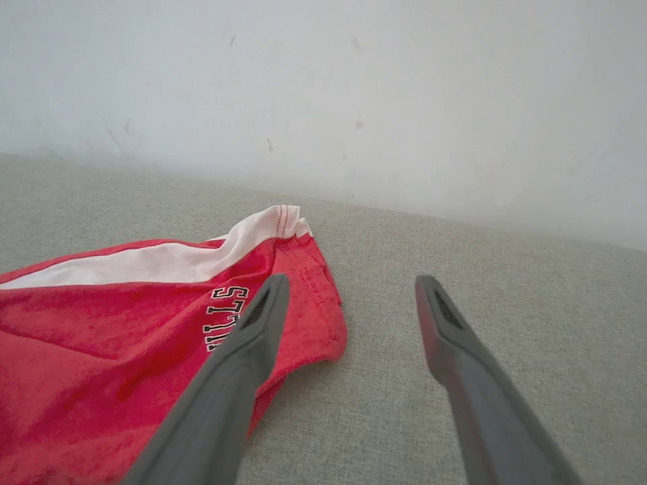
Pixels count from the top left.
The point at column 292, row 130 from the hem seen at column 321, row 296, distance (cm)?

About 30.1 cm

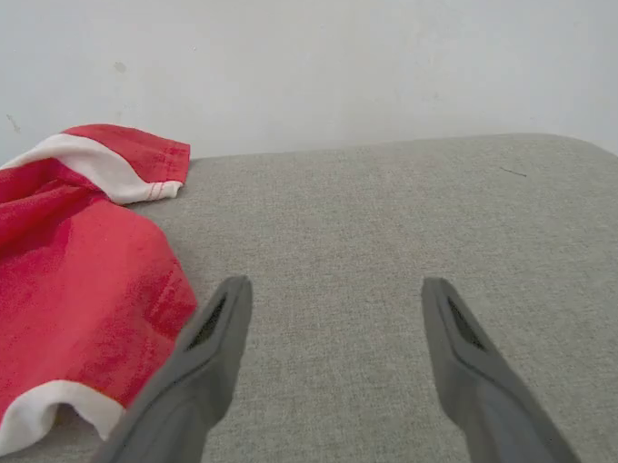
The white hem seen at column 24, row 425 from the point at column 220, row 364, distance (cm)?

About 11.8 cm

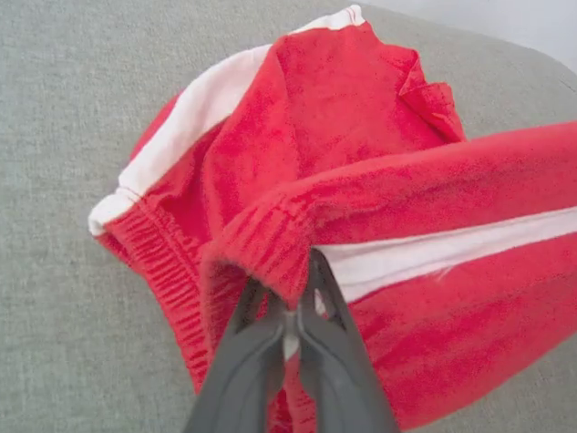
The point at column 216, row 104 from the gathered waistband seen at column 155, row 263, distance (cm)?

About 10.4 cm

